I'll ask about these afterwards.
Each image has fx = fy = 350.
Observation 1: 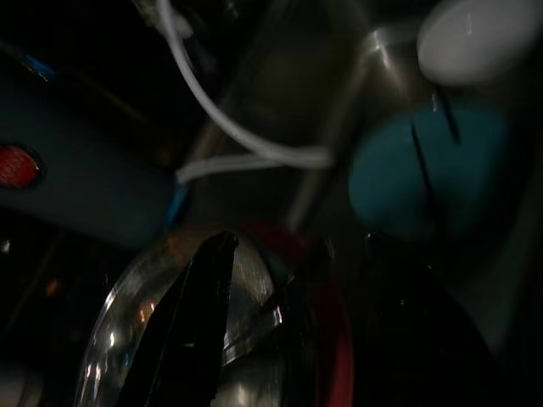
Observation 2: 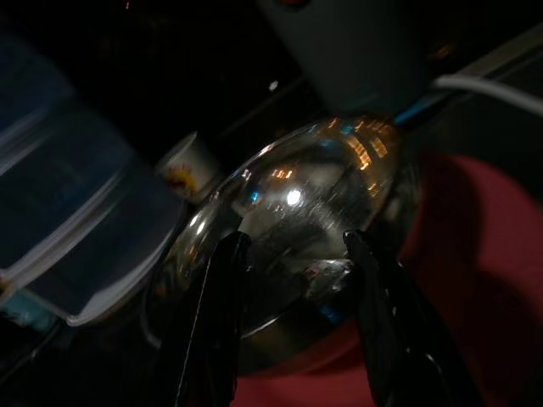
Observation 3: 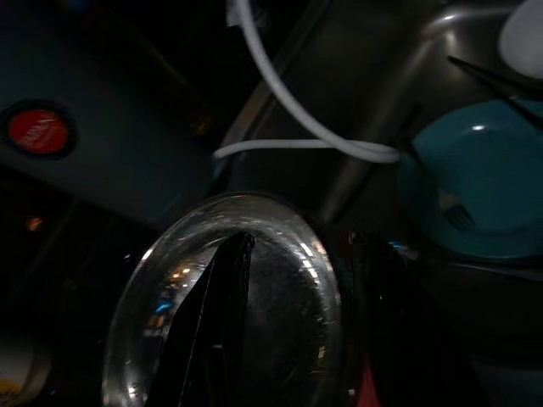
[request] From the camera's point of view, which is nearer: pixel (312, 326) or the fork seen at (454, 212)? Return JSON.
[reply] {"answer": "pixel (312, 326)"}
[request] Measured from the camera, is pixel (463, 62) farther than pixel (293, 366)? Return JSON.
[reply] {"answer": true}
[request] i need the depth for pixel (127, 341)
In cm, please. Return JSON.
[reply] {"answer_cm": 13.8}
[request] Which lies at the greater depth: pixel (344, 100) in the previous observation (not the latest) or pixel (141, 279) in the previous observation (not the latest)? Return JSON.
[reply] {"answer": "pixel (141, 279) in the previous observation (not the latest)"}
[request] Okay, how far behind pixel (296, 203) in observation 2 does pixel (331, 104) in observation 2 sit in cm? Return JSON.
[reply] {"answer_cm": 15.9}
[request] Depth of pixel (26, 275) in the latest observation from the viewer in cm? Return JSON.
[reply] {"answer_cm": 40.6}
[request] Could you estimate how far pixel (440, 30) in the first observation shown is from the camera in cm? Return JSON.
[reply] {"answer_cm": 49.6}
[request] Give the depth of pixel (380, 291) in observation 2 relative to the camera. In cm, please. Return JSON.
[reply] {"answer_cm": 7.8}
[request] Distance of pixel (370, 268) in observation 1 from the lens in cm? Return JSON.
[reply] {"answer_cm": 9.2}
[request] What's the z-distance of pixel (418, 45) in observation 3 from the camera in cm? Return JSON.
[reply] {"answer_cm": 53.5}
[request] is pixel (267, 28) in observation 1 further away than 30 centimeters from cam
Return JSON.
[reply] {"answer": true}
